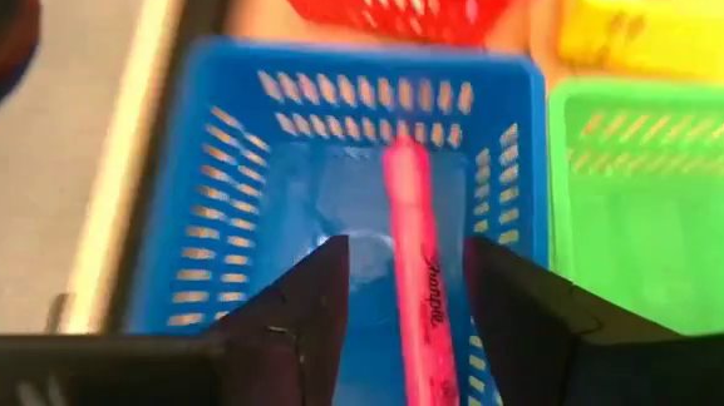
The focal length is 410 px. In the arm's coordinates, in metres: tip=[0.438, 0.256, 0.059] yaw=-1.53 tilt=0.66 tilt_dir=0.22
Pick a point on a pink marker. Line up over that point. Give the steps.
Pink marker: pixel (410, 256)
Where the gripper would land: (416, 269)
Offset right in the image: about -0.002 m
Offset up in the image: about 0.005 m
Image right, in the arm's axes = (cos(yaw), sin(yaw)) = (cos(-1.53), sin(-1.53)) = (0.041, -0.999)
Image up, in the arm's axes = (-sin(yaw), cos(yaw)) = (0.999, 0.041)
Move = offset right * image right + offset up * image up = -0.002 * (0.041, -0.999) + 0.005 * (0.999, 0.041) = (0.005, 0.002) m
New position = tip + move = (0.438, 0.256) + (0.005, 0.002) = (0.443, 0.258) m
Distance to move = sqrt(0.005^2 + 0.002^2) = 0.005 m
Lined up already (within 0.02 m)? 0.005 < 0.02, so yes
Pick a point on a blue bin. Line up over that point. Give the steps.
Blue bin: pixel (221, 207)
Where the gripper would land: (416, 269)
Offset right in the image: about -0.070 m
Offset up in the image: about 0.022 m
Image right, in the arm's axes = (cos(yaw), sin(yaw)) = (cos(-1.53), sin(-1.53)) = (0.041, -0.999)
Image up, in the arm's axes = (-sin(yaw), cos(yaw)) = (0.999, 0.041)
Move = offset right * image right + offset up * image up = -0.070 * (0.041, -0.999) + 0.022 * (0.999, 0.041) = (0.019, 0.071) m
New position = tip + move = (0.438, 0.256) + (0.019, 0.071) = (0.457, 0.327) m
Distance to move = sqrt(0.019^2 + 0.071^2) = 0.073 m
Lined up already (within 0.02 m)? 0.073 >= 0.02, so no
